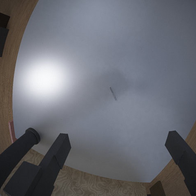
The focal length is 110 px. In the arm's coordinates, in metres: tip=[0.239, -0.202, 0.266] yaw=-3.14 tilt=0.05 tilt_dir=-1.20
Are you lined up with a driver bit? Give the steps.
Driver bit: pixel (112, 93)
Going straight down, the gripper lands at: (114, 94)
Offset right in the image ~ -0.006 m
Offset up in the image ~ 0.004 m
Image right, in the arm's axes = (cos(yaw), sin(yaw)) = (cos(-3.14), sin(-3.14)) = (-1.000, -0.002)
Image up, in the arm's axes = (-sin(yaw), cos(yaw)) = (0.002, -1.000)
Move = offset right * image right + offset up * image up = -0.006 * (-1.000, -0.002) + 0.004 * (0.002, -1.000) = (0.006, -0.004) m
Target = tip + move = (0.239, -0.202) + (0.006, -0.004) = (0.245, -0.206) m
Distance to move = sqrt(0.006**2 + (-0.004)**2) = 0.007 m
Lined up (within 0.02 m)? 0.007 < 0.02, so yes
